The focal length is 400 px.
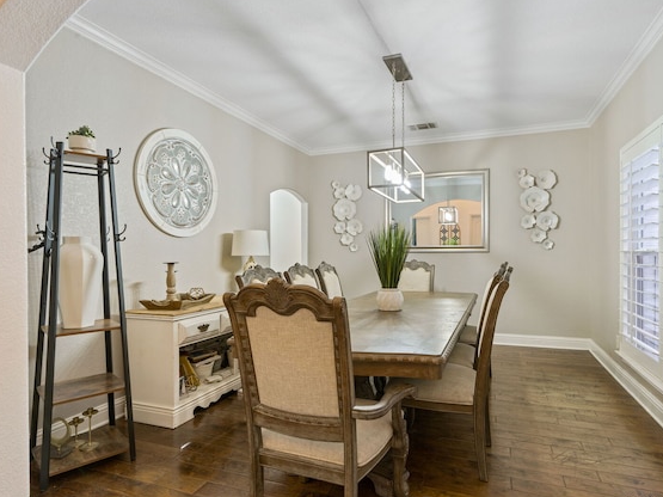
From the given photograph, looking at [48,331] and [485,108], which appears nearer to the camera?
[48,331]

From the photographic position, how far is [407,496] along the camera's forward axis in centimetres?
179

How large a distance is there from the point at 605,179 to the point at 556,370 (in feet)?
6.49

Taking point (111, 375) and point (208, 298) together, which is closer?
point (111, 375)

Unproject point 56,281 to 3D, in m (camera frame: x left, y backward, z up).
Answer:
(1.40, -2.09, -0.17)

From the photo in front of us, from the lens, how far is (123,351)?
2330mm

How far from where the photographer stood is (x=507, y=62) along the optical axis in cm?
311

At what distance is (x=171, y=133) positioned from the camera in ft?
10.9

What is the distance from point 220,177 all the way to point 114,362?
1.90 m

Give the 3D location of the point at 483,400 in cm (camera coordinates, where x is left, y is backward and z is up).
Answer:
(-76, -195, -76)

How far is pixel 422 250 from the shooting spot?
520 cm

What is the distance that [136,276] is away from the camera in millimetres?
3033

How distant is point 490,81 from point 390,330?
257cm

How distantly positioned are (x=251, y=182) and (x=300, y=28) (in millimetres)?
2052

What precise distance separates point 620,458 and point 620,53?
2817 millimetres

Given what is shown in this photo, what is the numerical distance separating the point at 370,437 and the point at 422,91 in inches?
124

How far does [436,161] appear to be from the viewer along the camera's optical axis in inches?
203

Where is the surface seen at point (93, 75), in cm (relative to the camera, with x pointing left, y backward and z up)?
(160, -276, 117)

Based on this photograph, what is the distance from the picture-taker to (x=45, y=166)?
2456mm

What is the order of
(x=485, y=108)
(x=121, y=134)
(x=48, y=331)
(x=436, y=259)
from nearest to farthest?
(x=48, y=331)
(x=121, y=134)
(x=485, y=108)
(x=436, y=259)

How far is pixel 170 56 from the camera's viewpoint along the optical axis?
3.12 metres

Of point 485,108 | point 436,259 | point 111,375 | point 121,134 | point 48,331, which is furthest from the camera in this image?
point 436,259

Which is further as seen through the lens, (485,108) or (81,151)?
(485,108)
